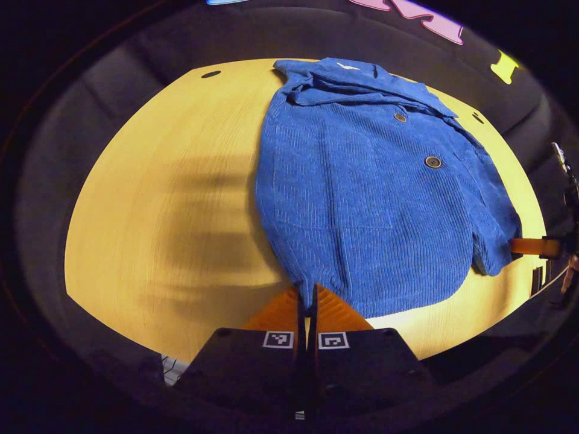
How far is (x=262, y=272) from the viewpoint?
0.531 feet

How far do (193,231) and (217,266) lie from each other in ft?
0.152

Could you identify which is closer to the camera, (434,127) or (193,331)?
(193,331)

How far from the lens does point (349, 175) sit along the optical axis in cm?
18.4

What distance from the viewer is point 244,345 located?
64 millimetres

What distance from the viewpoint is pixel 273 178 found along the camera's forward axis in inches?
7.17

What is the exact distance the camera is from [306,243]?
0.160m

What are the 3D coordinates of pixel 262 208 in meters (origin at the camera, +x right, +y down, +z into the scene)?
(-0.025, -0.009, 0.171)

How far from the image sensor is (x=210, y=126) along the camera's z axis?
22.0 cm

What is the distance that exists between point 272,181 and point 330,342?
6.16 inches

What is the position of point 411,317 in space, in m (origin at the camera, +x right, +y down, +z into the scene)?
(0.122, 0.118, 0.142)

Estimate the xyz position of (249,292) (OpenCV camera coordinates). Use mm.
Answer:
(-36, 75, 156)

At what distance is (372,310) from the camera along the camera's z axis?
137mm

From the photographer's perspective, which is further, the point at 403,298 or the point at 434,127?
the point at 434,127

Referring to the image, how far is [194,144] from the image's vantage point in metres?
0.210

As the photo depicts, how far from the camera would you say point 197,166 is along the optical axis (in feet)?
0.649

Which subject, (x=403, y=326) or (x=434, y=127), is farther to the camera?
(x=434, y=127)

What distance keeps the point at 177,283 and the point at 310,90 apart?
330 mm

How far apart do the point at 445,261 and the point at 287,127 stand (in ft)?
0.801

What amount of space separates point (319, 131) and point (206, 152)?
0.451 feet

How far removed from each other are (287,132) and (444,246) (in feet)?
0.737
